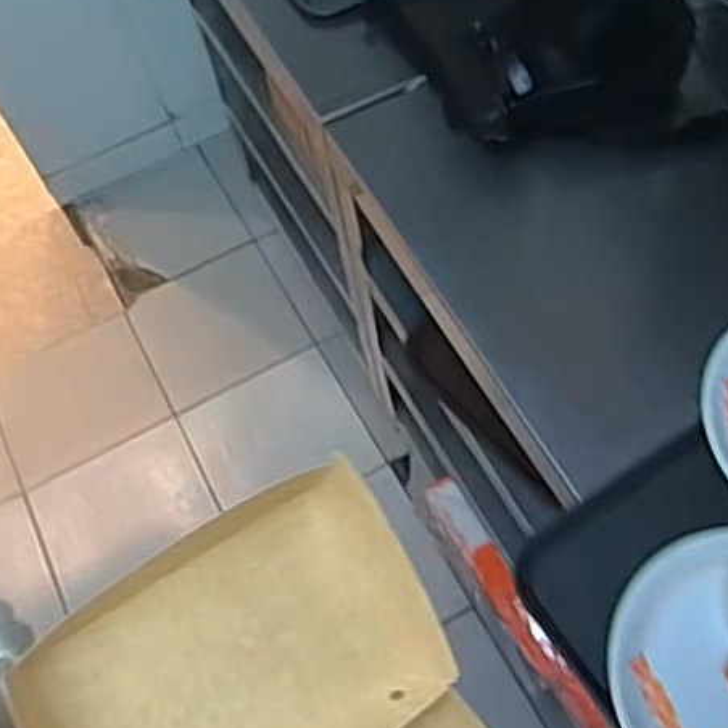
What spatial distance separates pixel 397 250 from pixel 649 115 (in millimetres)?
330

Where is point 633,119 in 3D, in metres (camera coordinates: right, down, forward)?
(0.302, -0.273, 1.064)

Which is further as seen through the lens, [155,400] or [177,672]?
[155,400]

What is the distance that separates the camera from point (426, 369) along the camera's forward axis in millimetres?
1157

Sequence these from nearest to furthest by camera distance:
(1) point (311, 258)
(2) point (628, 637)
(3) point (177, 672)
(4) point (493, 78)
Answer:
(3) point (177, 672), (2) point (628, 637), (4) point (493, 78), (1) point (311, 258)

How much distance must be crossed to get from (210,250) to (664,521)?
1393mm

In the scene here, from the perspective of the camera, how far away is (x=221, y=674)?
47.7cm

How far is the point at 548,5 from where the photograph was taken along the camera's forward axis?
0.966m

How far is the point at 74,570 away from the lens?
171.9 cm

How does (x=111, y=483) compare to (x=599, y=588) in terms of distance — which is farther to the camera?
(x=111, y=483)

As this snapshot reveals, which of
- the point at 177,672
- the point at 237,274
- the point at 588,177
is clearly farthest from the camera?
the point at 237,274

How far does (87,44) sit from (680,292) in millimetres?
1291

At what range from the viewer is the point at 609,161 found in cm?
108.6

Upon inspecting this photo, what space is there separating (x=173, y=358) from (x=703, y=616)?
4.344 feet

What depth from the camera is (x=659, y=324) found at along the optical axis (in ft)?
3.645

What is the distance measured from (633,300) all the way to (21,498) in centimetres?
115.3

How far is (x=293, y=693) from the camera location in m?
0.493

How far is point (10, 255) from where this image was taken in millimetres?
2174

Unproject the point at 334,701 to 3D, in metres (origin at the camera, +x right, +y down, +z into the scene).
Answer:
(-0.014, 0.170, 0.501)

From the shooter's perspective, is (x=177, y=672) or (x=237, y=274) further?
(x=237, y=274)

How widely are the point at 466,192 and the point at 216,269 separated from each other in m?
1.011

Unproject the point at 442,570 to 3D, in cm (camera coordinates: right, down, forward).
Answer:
(12.7, 33.3, 157.9)

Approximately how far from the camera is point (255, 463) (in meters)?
1.759
